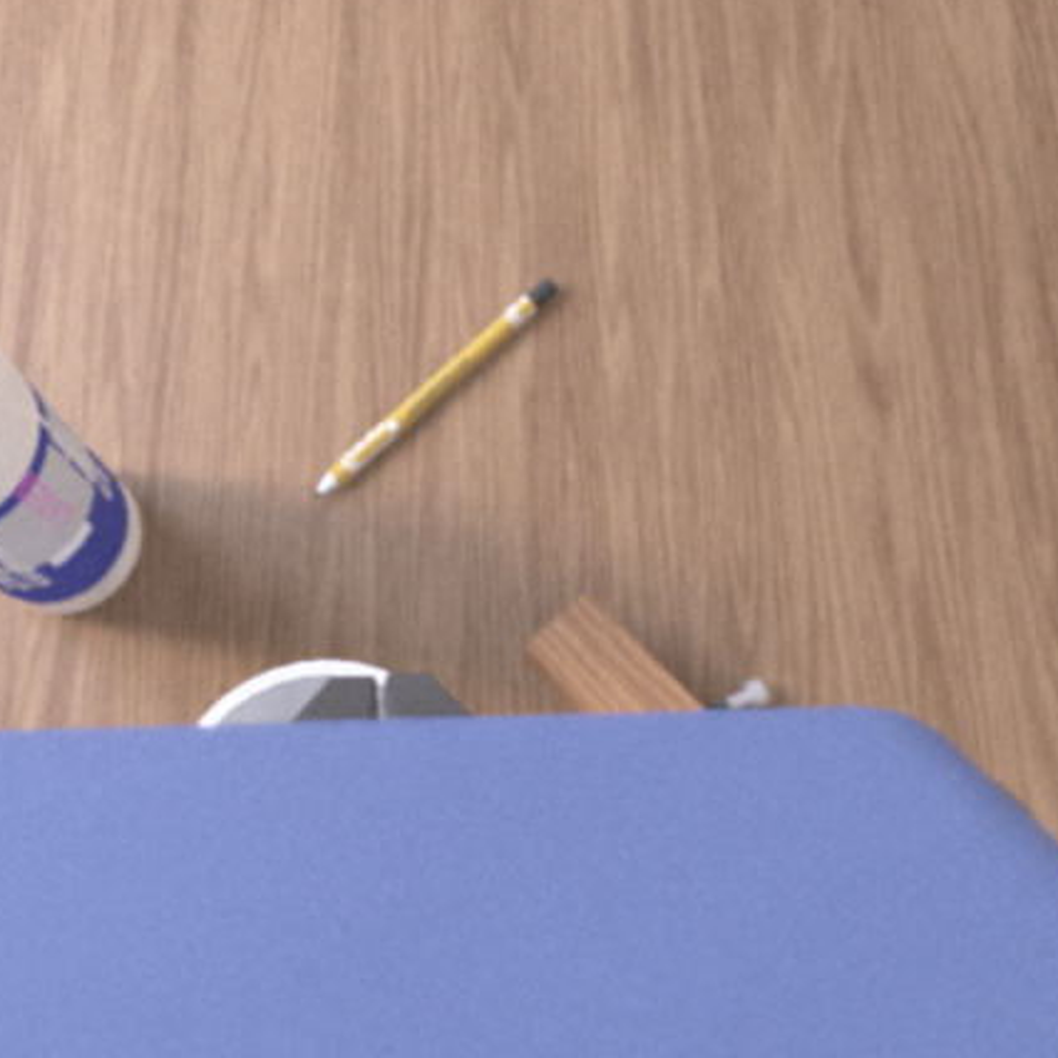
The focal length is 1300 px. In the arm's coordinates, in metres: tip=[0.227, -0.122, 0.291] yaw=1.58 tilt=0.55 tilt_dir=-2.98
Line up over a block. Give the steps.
Block: pixel (602, 664)
Going straight down, the gripper lands at: (472, 841)
Offset right in the image ≈ 0.044 m
Offset up in the image ≈ 0.052 m
Image right, in the arm's axes = (cos(yaw), sin(yaw)) = (cos(1.58), sin(1.58)) = (-0.009, 1.000)
Image up, in the arm's axes = (-sin(yaw), cos(yaw)) = (-1.000, -0.009)
Move = offset right × image right + offset up × image up = 0.044 × (-0.009, 1.000) + 0.052 × (-1.000, -0.009) = (-0.052, 0.044) m
Target = tip + move = (0.227, -0.122) + (-0.052, 0.044) = (0.175, -0.078) m
Length of the move = √((-0.052)² + 0.044²) = 0.068 m
Lined up to begin with (within 0.02 m)? 0.068 ≥ 0.02, so no
